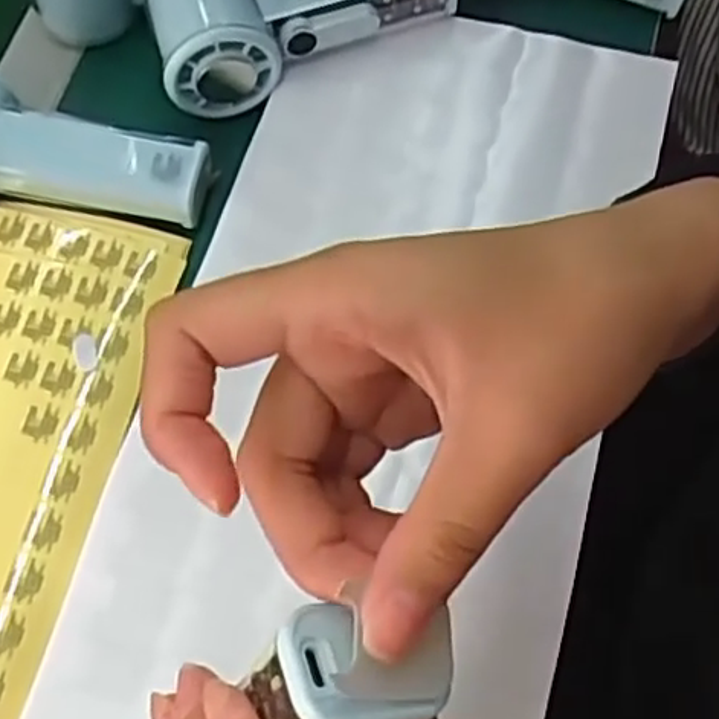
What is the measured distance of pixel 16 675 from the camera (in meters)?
0.38

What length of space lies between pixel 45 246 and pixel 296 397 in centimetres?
27.3

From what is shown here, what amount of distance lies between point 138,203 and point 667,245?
0.30m

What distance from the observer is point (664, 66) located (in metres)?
0.48

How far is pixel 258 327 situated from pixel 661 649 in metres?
0.41

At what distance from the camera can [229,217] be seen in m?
0.44

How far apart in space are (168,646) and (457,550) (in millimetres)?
208

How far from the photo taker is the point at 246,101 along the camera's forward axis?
48.2 cm

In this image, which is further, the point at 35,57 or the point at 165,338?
the point at 35,57

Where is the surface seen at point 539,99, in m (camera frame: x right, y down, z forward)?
(0.094, -0.134, 0.477)

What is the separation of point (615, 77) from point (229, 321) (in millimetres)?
351

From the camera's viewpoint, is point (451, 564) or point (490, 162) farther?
point (490, 162)

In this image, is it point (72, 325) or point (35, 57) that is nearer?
point (72, 325)

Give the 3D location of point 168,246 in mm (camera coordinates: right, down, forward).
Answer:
(-92, -55, 454)

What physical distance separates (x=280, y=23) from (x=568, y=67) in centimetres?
15.1

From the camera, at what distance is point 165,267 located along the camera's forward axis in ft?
1.47

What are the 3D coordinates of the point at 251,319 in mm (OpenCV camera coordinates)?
(-23, -8, 199)

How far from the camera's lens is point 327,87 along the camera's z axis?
0.47m

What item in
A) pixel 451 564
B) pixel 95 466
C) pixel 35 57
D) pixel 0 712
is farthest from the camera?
pixel 35 57

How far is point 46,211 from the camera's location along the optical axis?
45.6 centimetres

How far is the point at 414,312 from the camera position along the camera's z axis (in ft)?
0.64

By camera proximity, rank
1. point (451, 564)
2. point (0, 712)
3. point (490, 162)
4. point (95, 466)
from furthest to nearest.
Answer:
1. point (490, 162)
2. point (95, 466)
3. point (0, 712)
4. point (451, 564)

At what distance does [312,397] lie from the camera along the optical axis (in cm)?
21.6
